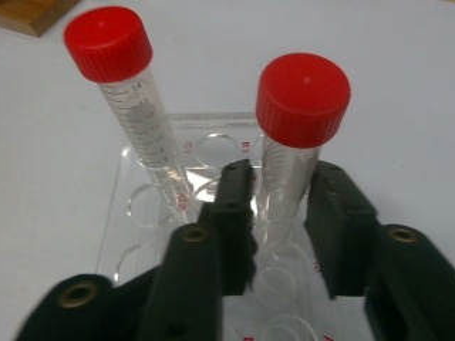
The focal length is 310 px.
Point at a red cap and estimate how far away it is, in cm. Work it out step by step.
Position in the image: (303, 98)
Edge pixels: (282, 144), (318, 56)
Size in pixels = sqrt((318 - 282)**2 + (144 - 56)**2) = 95 px
Real size ~ 1.8 cm
Distance = focal length * real size / size in pixels = 310 * 1.8 / 95 = 5.9 cm
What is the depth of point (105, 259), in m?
0.175
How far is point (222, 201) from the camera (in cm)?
7.9
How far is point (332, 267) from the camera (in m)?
0.079
